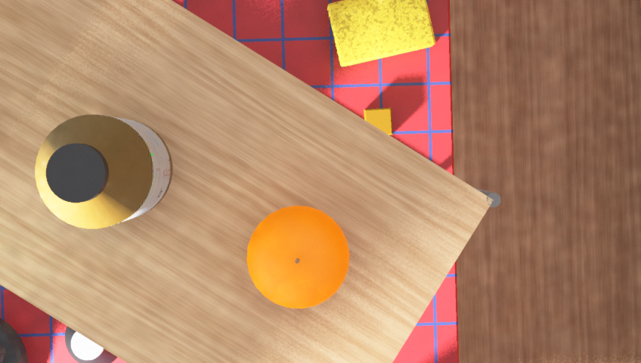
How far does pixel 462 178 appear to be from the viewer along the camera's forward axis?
236.2 cm

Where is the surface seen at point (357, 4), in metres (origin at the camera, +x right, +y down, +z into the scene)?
(0.036, -0.174, 1.533)

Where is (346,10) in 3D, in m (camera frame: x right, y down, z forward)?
(0.026, -0.168, 1.533)

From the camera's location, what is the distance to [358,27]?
1533mm

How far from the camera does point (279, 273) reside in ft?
2.994

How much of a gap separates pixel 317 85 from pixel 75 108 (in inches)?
24.55

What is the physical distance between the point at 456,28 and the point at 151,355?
4.800 ft

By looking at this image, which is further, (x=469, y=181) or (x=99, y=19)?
(x=469, y=181)

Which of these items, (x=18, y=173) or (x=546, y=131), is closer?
(x=18, y=173)

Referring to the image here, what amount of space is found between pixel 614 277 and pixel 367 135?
4.824 ft

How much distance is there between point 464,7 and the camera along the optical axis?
2357 millimetres

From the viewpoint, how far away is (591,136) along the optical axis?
7.745 ft

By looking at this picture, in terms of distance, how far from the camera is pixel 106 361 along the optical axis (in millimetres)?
1458

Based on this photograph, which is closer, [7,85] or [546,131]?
[7,85]

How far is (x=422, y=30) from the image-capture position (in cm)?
153.3

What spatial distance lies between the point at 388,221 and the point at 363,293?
0.155 feet

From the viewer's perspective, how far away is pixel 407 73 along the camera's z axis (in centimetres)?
156.9

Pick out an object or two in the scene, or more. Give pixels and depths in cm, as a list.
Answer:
- sponge (379, 29): 153.3 cm
- cube (380, 119): 154.3 cm
